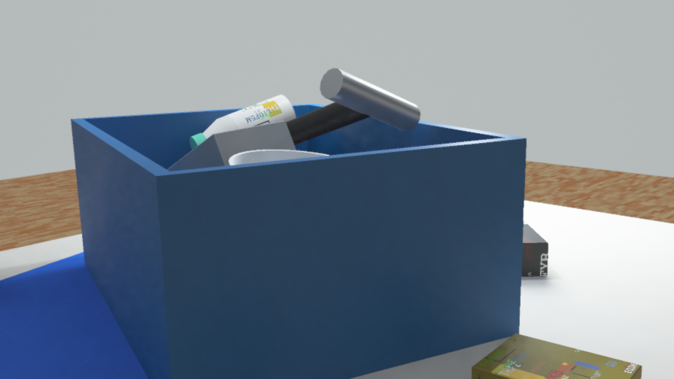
1. Is the point at x=502, y=310 farther from the camera than the point at x=216, y=249, or is it the other way around?
point at x=502, y=310
2. How far do you reckon the point at x=354, y=309 is from the point at x=166, y=208, in centimetres? Leave out the unit.
16.4
3. Depth estimate for the point at x=383, y=260, please. Measure in centimetres. Leave out the unit.
52.8
